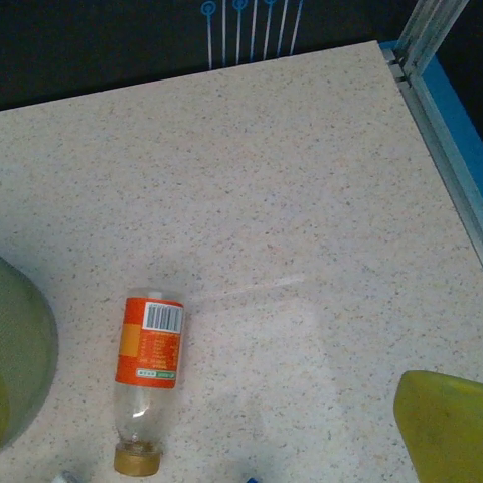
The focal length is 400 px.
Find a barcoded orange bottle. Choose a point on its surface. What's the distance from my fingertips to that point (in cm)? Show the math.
Where the fingertips would meet: pixel (199, 391), depth ≈ 9.3 cm
Barcoded orange bottle: pixel (153, 322), depth ≈ 34.6 cm
Ahead = object depth - fingertip depth = 34.6 - 9.3 = 25.3 cm
Right of the fingertips ≈ -3.7 cm
Down from the fingertips ≈ 3.3 cm
Distance = √(ahead² + right² + down²) = √(25.3² + (-3.7)² + 3.3²) = 25.8 cm
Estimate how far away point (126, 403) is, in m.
0.33
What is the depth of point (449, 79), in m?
0.50
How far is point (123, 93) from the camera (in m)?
0.52
